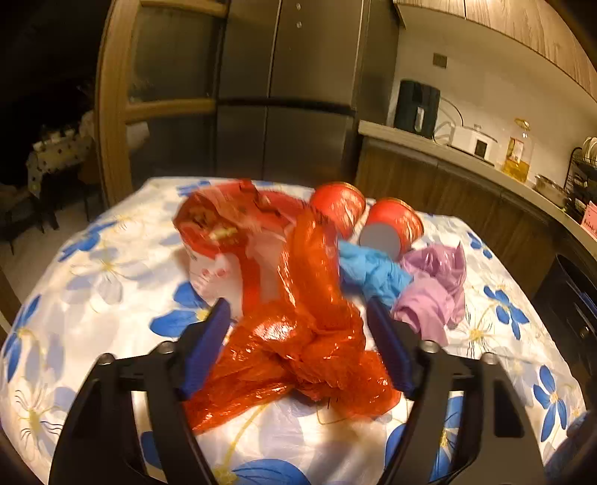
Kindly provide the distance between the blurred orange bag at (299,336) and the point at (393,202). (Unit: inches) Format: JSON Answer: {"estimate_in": 9.6}
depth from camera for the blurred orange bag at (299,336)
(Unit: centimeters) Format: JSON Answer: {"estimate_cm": 10.3}
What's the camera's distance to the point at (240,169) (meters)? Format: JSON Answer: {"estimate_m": 1.058}
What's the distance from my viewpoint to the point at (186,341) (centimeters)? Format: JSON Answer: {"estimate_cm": 7.4}
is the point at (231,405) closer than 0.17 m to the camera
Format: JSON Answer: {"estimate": true}
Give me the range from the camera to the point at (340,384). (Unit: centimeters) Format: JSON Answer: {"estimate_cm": 10.1}
